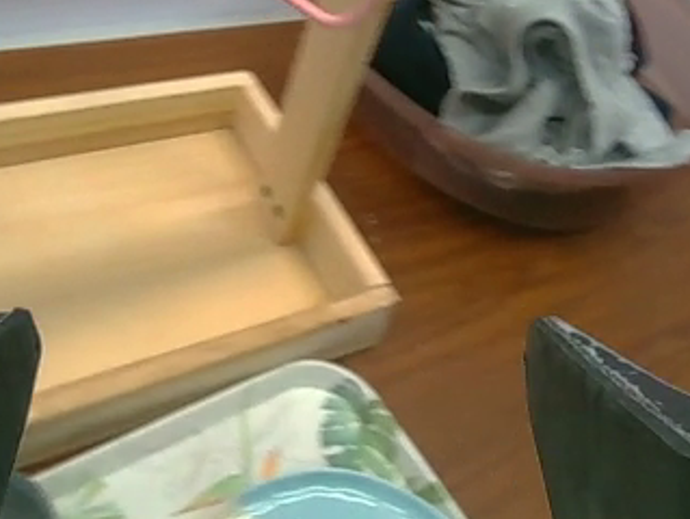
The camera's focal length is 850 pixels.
the point at 18,94 distance from lens (mm): 651
farther-by the point at 319,280 vs the point at 280,450 (mm): 88
measured depth of the point at 154,1 (mm): 762
